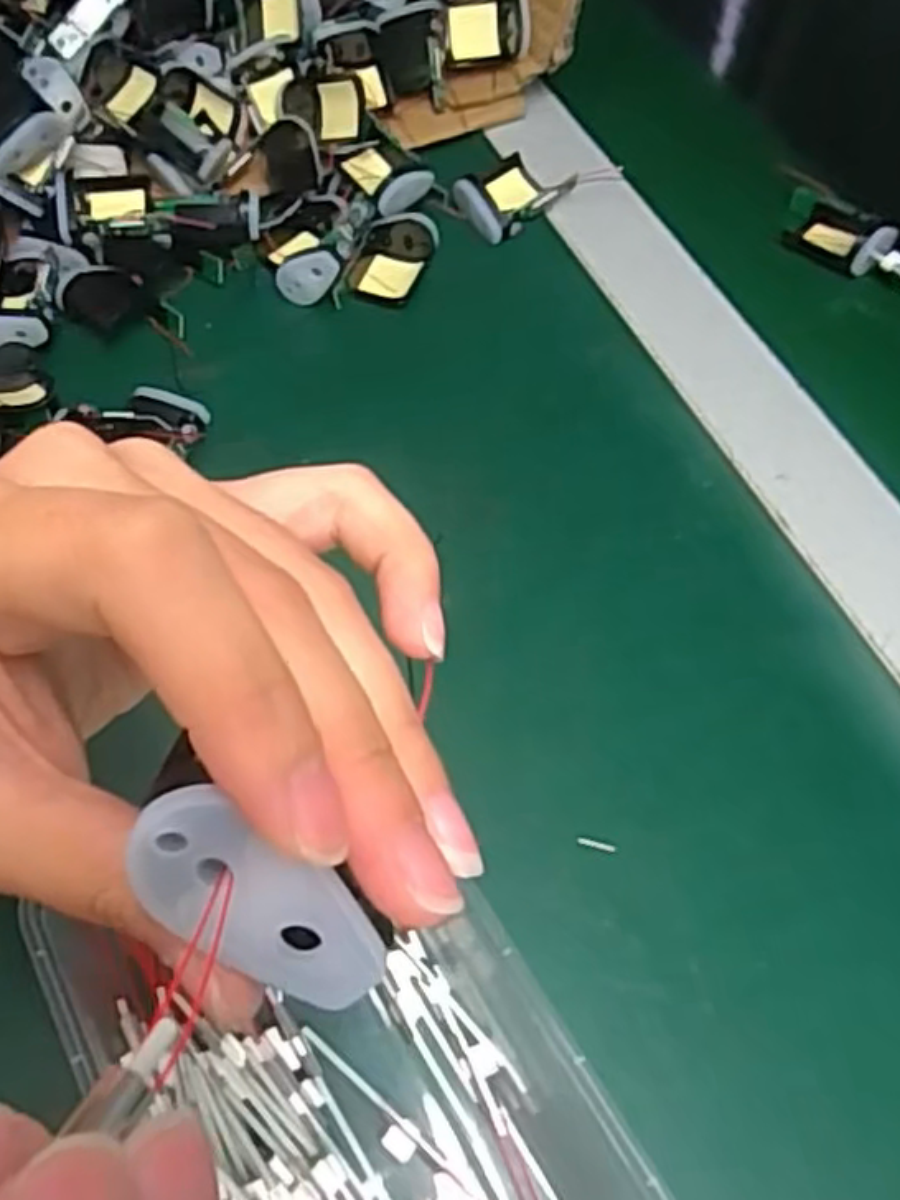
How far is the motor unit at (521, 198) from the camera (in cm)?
49.6
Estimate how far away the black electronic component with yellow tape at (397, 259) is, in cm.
46.9
